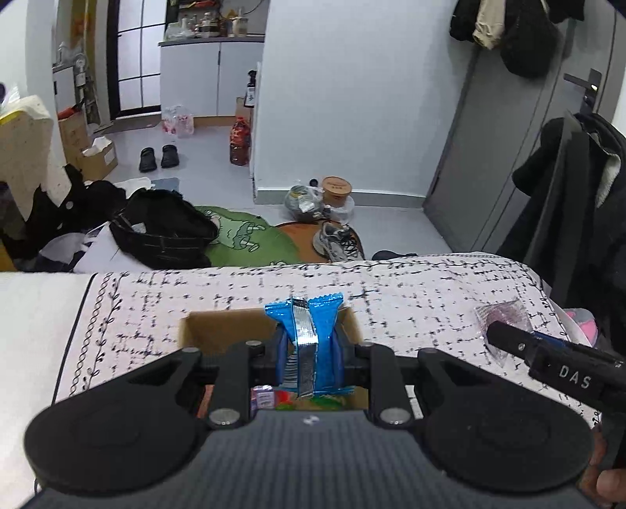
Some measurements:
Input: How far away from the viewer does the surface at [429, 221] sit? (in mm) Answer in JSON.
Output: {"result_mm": 1483}
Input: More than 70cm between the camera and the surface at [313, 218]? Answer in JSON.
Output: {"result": true}
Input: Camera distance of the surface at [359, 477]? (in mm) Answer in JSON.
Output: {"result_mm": 41}
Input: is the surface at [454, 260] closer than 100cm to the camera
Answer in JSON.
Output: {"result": true}
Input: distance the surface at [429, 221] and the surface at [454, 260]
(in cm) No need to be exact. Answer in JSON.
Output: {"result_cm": 111}
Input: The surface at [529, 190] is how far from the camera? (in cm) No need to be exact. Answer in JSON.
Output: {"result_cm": 59}
